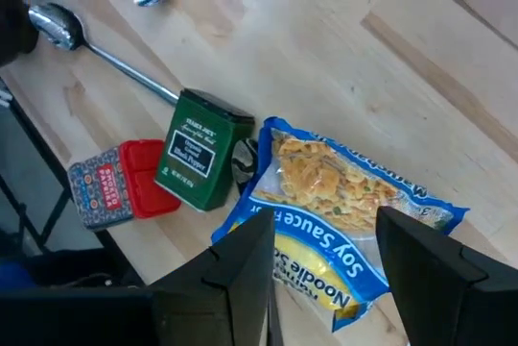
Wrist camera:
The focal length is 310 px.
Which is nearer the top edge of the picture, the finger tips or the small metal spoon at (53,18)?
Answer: The small metal spoon at (53,18).
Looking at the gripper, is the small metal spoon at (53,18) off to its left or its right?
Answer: Left.
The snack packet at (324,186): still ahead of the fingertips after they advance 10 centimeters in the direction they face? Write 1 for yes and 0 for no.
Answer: 0
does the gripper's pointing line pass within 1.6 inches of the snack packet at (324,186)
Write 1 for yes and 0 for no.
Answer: 1
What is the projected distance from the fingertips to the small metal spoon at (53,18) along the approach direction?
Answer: 245 millimeters.
